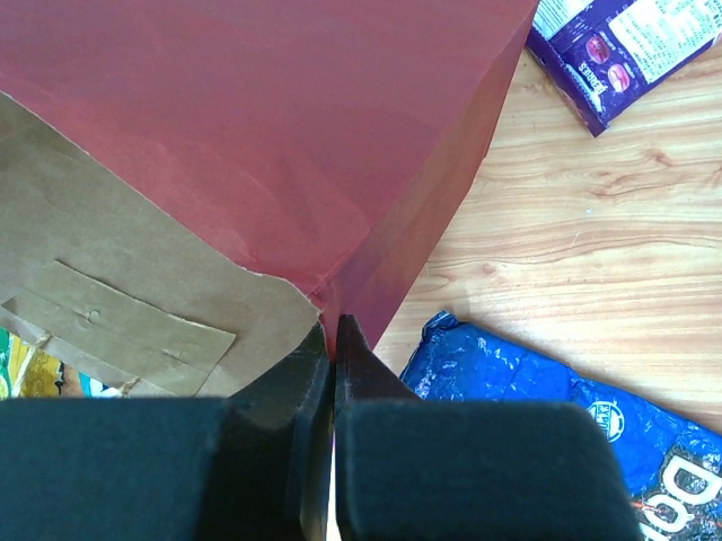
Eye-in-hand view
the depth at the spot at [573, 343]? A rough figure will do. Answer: The depth is 32 cm.
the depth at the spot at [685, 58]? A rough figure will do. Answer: The depth is 29 cm.
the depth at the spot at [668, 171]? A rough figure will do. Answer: The depth is 31 cm.
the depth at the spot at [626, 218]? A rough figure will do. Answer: The depth is 31 cm.
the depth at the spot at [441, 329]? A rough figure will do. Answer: The depth is 32 cm.
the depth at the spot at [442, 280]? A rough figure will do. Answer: The depth is 35 cm.
